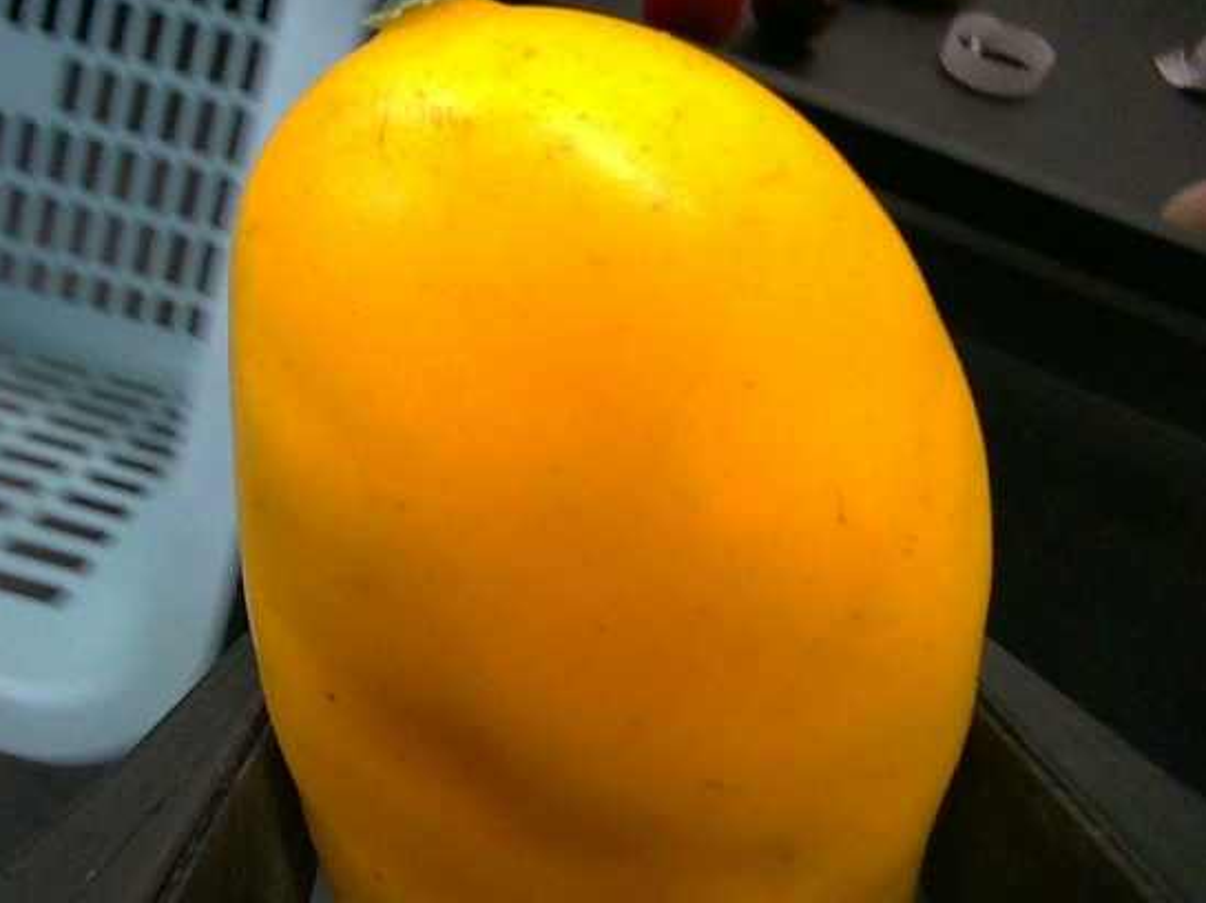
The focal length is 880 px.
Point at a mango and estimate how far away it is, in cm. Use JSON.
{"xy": [600, 441], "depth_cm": 5.7}
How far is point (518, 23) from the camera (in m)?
0.067
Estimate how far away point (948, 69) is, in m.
0.826
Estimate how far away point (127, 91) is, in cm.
35.1
